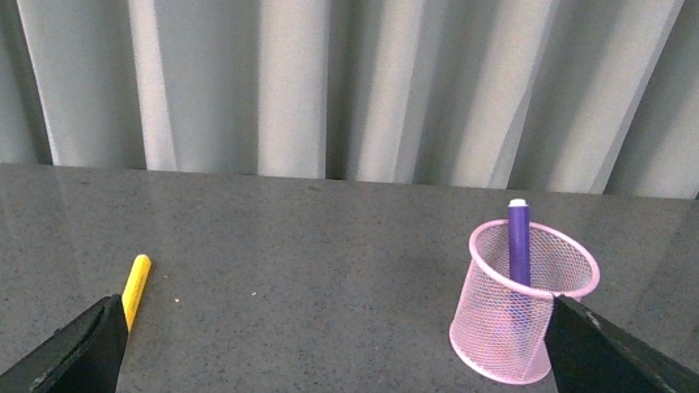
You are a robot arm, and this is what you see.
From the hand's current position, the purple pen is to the right.
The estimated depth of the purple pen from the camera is 398 mm.
